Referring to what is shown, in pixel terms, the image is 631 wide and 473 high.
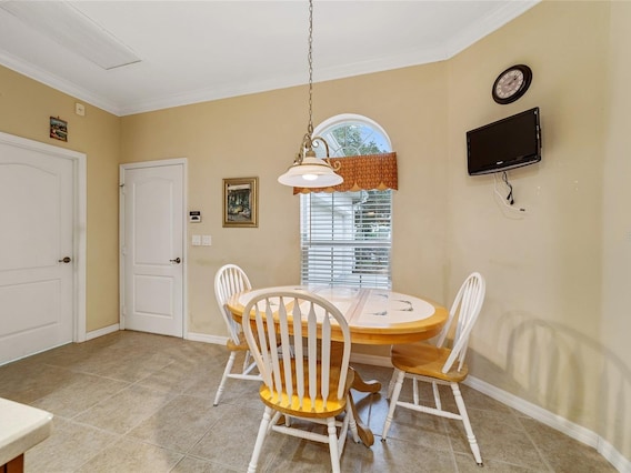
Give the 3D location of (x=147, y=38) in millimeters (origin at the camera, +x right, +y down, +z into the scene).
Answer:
(-1387, -1629, 2434)

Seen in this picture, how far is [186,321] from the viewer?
11.1ft

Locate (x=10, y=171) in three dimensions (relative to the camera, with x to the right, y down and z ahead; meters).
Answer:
(-2.79, -0.59, 2.68)

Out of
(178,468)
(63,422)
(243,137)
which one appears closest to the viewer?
(178,468)

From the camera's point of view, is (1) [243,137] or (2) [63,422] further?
(1) [243,137]

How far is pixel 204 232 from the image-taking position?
3324 millimetres

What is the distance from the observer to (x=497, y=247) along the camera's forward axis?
7.34 feet

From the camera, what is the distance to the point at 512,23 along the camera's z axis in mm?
2117

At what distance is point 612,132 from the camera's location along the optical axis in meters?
1.66

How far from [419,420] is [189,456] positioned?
1415 millimetres

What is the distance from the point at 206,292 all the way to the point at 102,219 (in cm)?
153

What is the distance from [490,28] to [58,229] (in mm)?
4324

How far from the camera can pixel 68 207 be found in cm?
317

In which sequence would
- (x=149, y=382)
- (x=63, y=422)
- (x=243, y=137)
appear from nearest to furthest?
(x=63, y=422) → (x=149, y=382) → (x=243, y=137)

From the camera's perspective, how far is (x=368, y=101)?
2.79m

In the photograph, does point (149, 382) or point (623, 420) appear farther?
point (149, 382)

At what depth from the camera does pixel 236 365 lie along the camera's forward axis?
9.07ft

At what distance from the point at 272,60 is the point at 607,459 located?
143 inches

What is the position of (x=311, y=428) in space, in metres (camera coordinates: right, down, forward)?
(-0.03, 1.19, 1.86)

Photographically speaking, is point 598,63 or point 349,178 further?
point 349,178

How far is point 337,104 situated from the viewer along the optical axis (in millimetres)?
2874

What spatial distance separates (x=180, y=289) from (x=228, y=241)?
828mm

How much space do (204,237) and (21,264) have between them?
1658 mm
